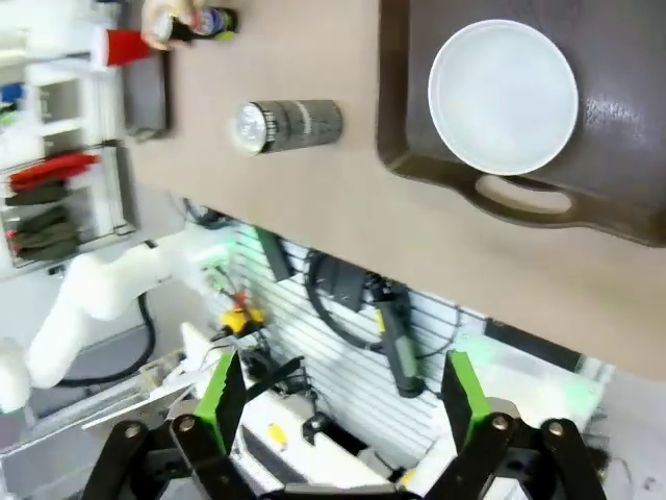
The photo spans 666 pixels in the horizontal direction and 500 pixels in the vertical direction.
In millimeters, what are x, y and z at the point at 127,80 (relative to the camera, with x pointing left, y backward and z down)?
(505, -738, -425)

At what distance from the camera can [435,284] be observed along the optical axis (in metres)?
0.389

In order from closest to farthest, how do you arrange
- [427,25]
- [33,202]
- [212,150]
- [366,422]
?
1. [427,25]
2. [212,150]
3. [366,422]
4. [33,202]

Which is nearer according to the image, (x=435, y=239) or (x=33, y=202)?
(x=435, y=239)

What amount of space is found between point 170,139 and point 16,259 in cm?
355.4

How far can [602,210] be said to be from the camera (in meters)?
0.241

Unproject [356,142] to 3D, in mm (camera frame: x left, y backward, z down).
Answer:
(-20, -398, -126)

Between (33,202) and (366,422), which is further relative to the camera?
(33,202)

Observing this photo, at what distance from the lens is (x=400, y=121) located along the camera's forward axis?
34.6 centimetres

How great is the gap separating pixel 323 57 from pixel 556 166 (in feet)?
0.902

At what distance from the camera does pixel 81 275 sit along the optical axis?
675mm

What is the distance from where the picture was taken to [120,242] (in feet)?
12.470

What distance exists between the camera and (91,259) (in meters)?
0.700

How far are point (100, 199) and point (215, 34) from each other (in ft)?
12.668

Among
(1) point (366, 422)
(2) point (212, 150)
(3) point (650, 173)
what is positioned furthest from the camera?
(1) point (366, 422)

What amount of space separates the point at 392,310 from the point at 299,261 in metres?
0.261

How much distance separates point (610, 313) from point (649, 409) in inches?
48.90

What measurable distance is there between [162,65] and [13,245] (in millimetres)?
3438

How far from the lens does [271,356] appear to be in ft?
3.034

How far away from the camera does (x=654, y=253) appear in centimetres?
22.7

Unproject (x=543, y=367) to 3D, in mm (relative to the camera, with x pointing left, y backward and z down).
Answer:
(-284, -455, 151)

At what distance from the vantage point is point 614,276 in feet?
0.842

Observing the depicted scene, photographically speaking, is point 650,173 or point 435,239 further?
point 435,239
